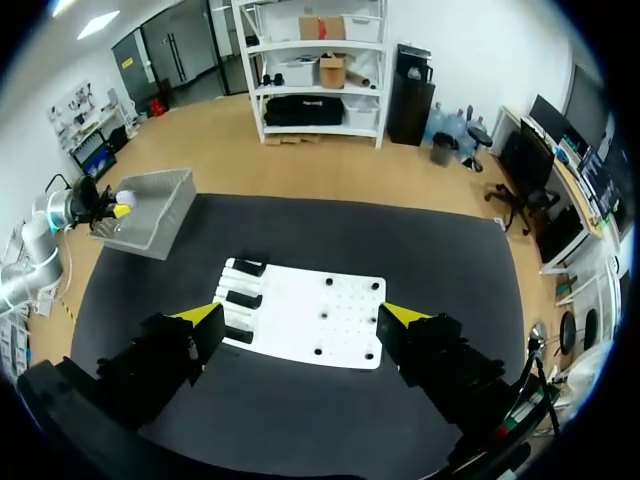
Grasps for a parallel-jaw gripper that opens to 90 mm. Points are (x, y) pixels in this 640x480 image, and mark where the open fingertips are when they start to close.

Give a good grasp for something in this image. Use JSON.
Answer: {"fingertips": [[243, 313], [249, 291]]}

